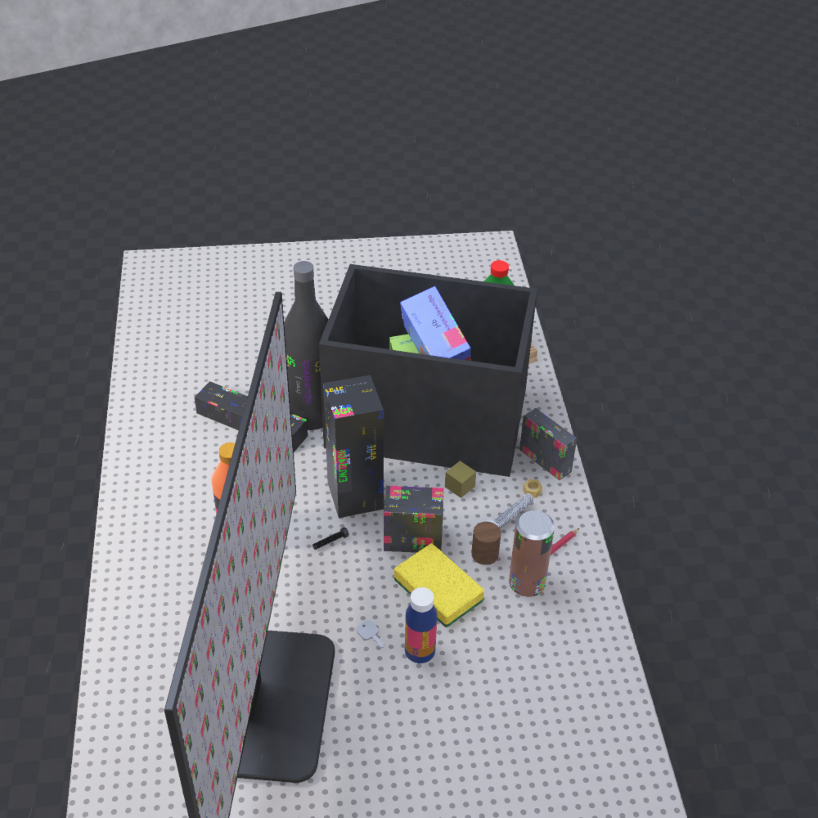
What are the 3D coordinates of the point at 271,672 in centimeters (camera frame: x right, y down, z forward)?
(-18.4, 35.2, 158.9)

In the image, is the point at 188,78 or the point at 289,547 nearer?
the point at 289,547

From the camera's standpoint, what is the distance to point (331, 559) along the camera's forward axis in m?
1.742

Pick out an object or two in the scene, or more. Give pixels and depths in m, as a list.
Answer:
- bolt (331, 538): 1.757 m

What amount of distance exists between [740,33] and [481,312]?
301.2cm

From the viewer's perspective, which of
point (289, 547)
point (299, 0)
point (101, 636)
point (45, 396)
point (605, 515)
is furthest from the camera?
point (299, 0)

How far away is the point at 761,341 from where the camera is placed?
3.143 metres

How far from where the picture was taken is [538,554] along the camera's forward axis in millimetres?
1629

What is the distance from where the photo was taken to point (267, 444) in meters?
1.432

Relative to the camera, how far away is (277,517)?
5.103ft

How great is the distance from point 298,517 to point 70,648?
86.6cm

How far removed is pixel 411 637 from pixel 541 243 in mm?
2054

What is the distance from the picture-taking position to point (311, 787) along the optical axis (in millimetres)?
1482

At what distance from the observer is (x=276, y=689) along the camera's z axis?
1.570 metres

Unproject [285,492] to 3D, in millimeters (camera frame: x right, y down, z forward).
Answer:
(-167, 113, 1605)

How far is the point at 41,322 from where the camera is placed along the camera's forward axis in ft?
10.332

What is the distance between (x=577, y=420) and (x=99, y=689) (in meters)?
1.609

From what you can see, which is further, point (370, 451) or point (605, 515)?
point (605, 515)
